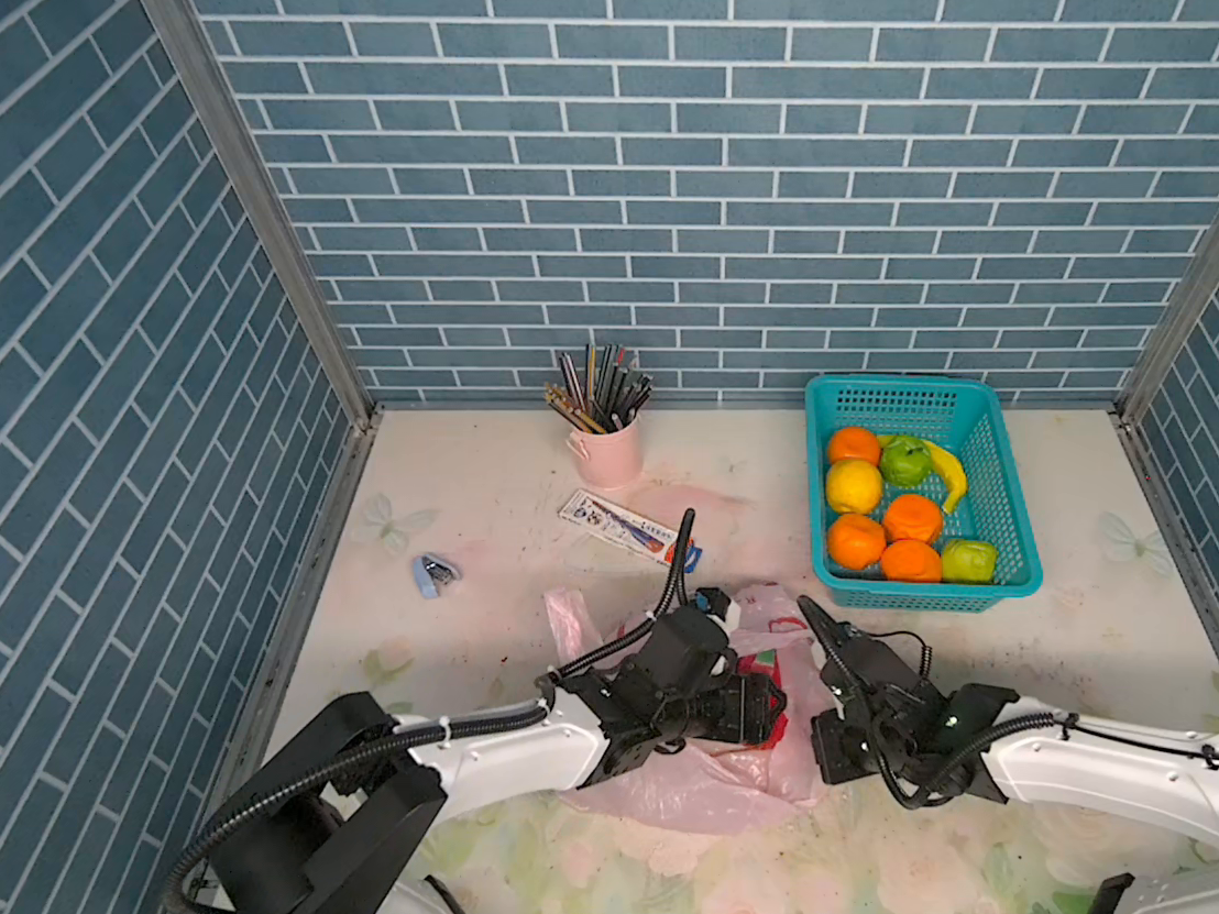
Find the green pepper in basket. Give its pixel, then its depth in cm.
(907, 458), 109.7 cm
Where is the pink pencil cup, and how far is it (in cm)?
(606, 461), 108.1 cm
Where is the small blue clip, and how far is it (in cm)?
(430, 571), 102.5 cm
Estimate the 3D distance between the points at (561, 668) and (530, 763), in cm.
14.7
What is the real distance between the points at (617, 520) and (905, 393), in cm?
43.9
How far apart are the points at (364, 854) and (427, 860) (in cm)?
44.7
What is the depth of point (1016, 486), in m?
1.004
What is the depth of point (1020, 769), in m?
0.591
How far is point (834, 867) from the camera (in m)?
0.822
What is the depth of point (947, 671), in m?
0.960
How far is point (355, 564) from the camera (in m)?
1.057
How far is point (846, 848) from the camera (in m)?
0.837
